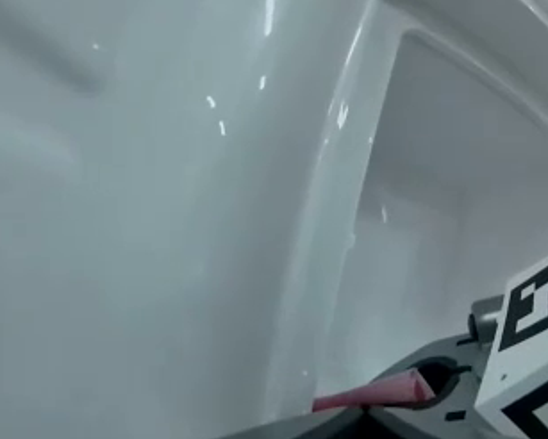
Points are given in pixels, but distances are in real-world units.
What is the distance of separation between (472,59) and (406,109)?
3.12 inches

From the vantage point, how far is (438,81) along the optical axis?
0.177 meters

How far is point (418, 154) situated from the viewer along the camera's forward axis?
0.935 ft

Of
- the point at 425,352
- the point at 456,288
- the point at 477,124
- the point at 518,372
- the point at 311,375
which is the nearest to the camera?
the point at 518,372

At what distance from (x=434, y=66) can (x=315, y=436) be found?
0.762ft

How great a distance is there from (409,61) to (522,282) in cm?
16.9

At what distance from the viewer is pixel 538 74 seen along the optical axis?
13.7cm

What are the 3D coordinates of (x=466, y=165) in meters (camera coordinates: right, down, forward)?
(0.217, -0.074, 0.263)

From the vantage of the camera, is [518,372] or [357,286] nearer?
[518,372]

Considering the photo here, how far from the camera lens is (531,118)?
157 millimetres

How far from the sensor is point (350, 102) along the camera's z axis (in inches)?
5.32

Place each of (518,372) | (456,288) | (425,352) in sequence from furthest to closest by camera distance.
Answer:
(456,288), (425,352), (518,372)

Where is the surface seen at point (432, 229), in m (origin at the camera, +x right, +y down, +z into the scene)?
(0.200, 0.006, 0.304)

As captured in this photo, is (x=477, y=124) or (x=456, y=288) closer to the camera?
(x=477, y=124)

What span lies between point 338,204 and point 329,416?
97 mm

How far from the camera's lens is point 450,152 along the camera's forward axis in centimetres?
25.6

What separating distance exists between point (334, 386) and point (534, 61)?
38.5 cm

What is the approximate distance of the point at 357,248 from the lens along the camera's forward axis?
300 millimetres

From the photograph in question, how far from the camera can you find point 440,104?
0.654 ft

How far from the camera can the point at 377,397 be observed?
0.143m

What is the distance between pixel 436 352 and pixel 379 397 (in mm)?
54

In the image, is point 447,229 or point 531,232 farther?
point 447,229

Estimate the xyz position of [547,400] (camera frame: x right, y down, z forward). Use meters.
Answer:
(0.085, 0.057, 0.044)
